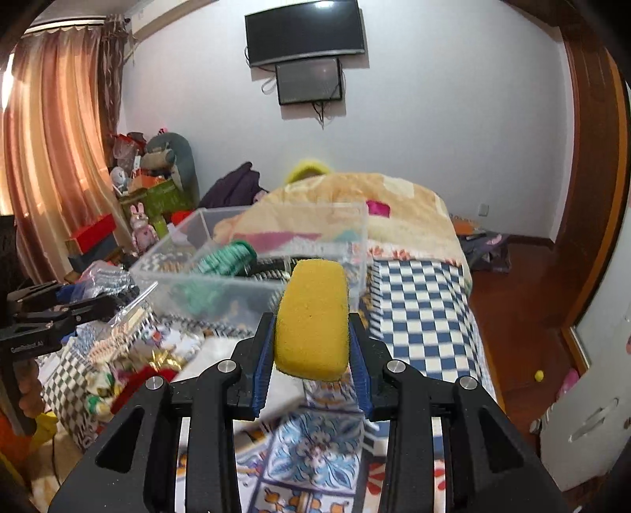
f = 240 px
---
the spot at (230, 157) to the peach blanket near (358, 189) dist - 1.21 m
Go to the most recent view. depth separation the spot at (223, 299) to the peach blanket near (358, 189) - 0.58 m
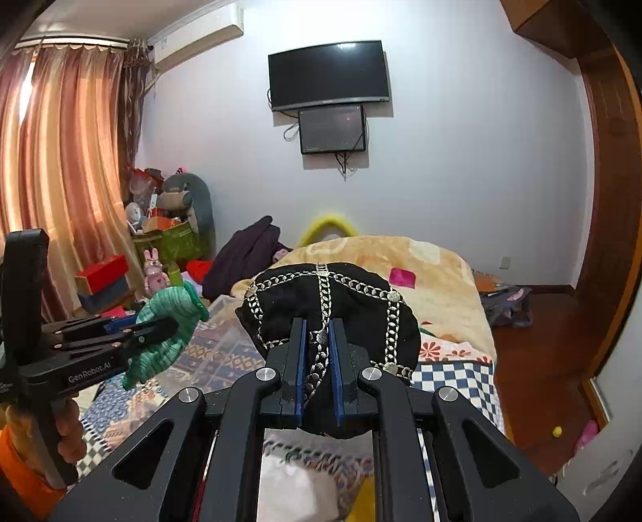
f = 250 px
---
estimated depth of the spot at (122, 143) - 1.41 m
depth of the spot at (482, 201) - 1.29 m
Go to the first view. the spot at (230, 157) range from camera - 1.60 m
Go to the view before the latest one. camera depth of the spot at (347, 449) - 0.14 m
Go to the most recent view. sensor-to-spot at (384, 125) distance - 1.28 m
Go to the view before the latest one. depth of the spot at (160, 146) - 1.47 m
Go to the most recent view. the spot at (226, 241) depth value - 1.86 m
